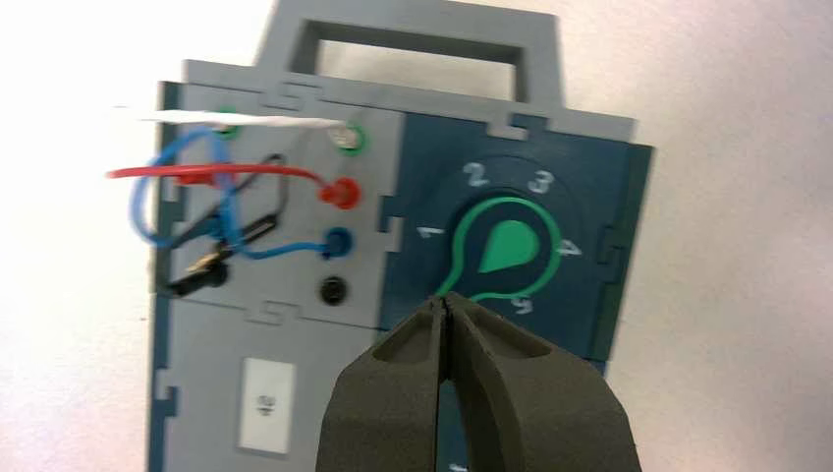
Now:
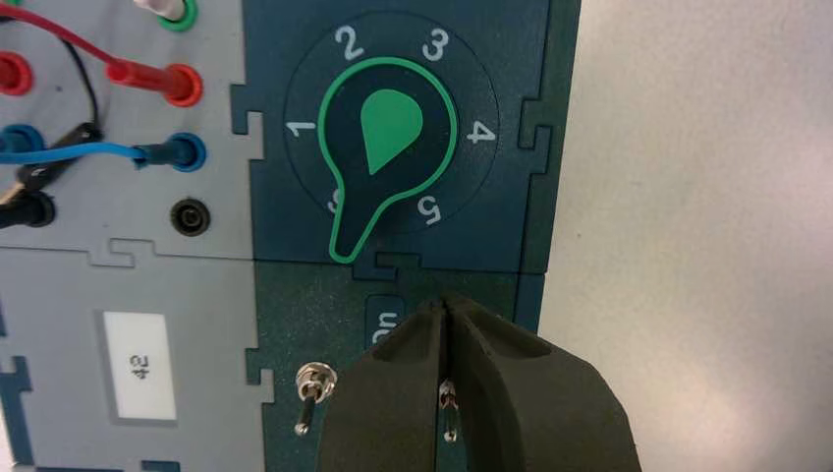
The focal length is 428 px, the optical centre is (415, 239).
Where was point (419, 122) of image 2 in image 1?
[531, 248]
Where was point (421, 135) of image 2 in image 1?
[531, 257]
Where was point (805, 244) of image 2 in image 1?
[826, 348]
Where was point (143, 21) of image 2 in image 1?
[325, 145]
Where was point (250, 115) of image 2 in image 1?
[393, 219]
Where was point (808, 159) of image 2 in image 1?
[827, 275]
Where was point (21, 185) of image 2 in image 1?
[214, 255]
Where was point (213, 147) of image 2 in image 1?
[361, 240]
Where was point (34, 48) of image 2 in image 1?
[244, 159]
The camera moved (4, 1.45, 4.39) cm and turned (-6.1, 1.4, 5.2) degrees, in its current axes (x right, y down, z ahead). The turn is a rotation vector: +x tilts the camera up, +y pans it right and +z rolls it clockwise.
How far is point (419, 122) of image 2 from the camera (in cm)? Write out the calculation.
In image 1: (531, 248)
Lens distortion: small
With the camera's turn undone = (531, 248) rotated by (6.1, -1.4, -5.2) degrees = (519, 192)
Shift in x = 519 - 419 = 100 px
Pixels from centre = 519 - 415 = 104 px
Depth = (focal length * move right - pixels from centre * move ahead) / shift = (428 * 4 - 104 * 4.39) / 100 = (1712 - 456.56) / 100 = 1255.44 / 100 = 12.6 cm
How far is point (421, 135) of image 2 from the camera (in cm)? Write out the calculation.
In image 1: (531, 257)
Lens distortion: small
With the camera's turn undone = (531, 257) rotated by (6.1, -1.4, -5.2) degrees = (519, 201)
Shift in x = 519 - 421 = 98 px
Pixels from centre = 519 - 415 = 104 px
Depth = (focal length * move right - pixels from centre * move ahead) / shift = (428 * 4 - 104 * 4.39) / 98 = (1712 - 456.56) / 98 = 1255.44 / 98 = 12.8 cm
